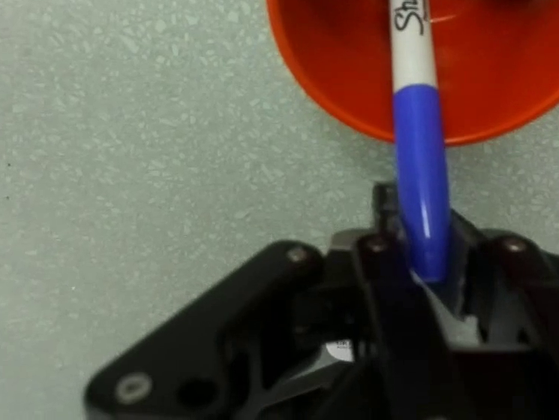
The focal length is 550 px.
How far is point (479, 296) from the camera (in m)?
0.127
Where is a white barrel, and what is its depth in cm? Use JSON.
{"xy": [410, 14], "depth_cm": 16.8}
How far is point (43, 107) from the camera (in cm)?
29.0
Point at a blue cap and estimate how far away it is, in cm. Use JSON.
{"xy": [423, 179], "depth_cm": 15.0}
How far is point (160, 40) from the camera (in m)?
0.255
